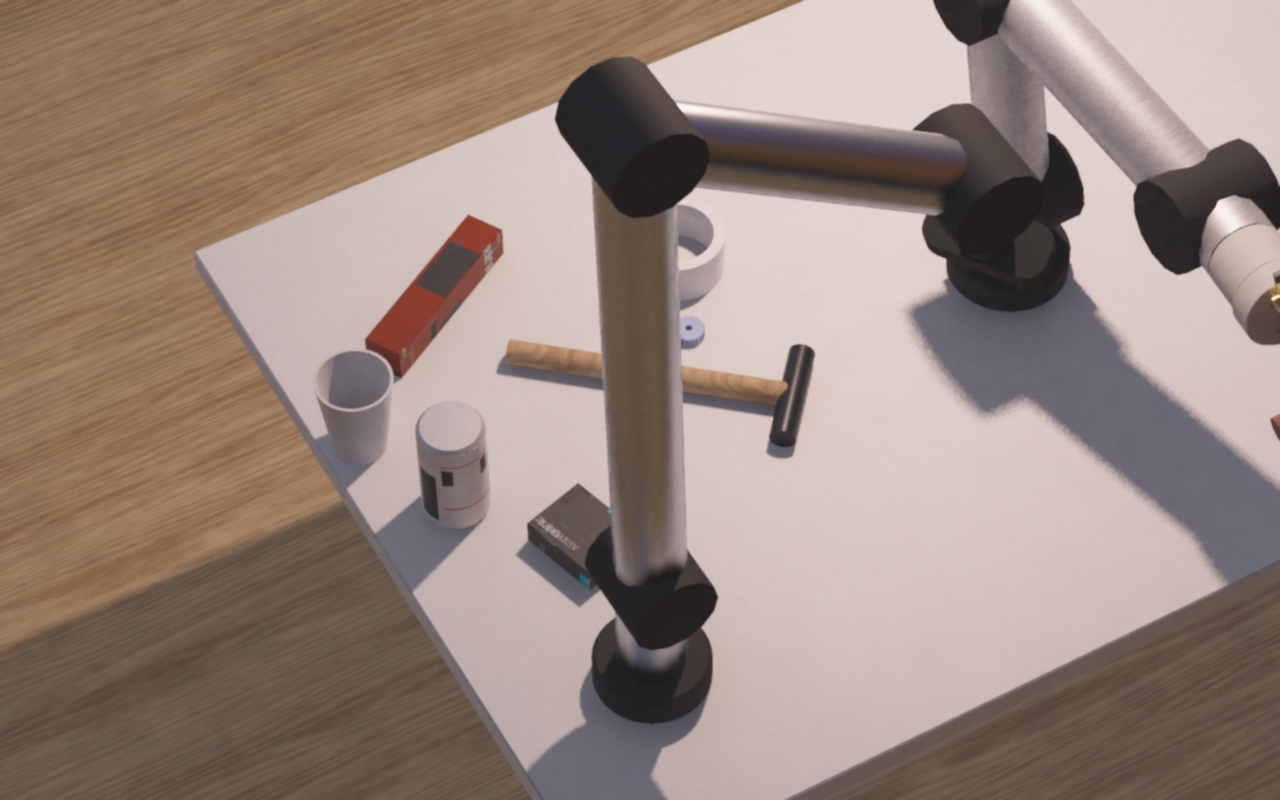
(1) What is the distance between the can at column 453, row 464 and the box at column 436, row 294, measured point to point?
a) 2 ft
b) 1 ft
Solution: b)
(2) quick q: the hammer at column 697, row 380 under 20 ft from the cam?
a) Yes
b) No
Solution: a)
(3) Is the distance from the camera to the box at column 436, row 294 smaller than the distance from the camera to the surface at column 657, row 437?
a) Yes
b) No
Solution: b)
